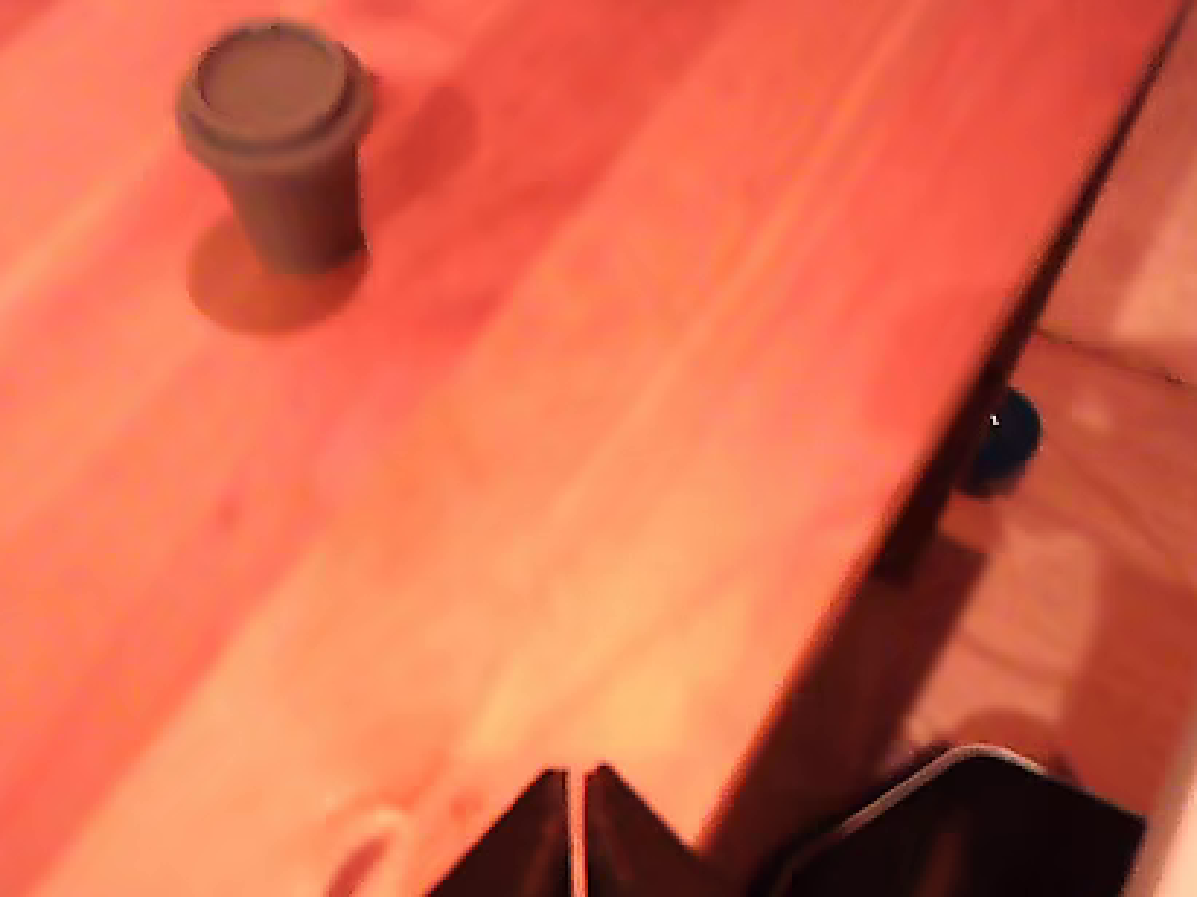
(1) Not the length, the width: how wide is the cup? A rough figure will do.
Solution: 3 centimetres
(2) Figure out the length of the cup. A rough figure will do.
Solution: 5 centimetres
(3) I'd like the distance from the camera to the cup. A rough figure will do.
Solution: 24 centimetres
